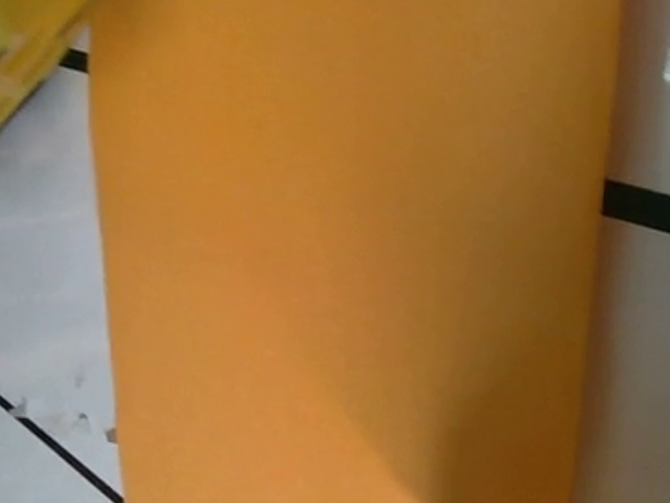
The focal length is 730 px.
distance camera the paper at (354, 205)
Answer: 10.4 centimetres
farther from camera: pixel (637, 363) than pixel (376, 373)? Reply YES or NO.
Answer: NO
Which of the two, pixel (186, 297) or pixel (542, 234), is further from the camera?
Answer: Pixel (186, 297)
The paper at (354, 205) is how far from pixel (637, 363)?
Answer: 4.4 centimetres
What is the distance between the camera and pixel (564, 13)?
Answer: 8.0 centimetres
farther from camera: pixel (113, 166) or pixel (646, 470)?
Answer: Pixel (113, 166)
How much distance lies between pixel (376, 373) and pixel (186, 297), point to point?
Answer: 4.4 centimetres
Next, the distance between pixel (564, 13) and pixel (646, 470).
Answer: 5.3 centimetres
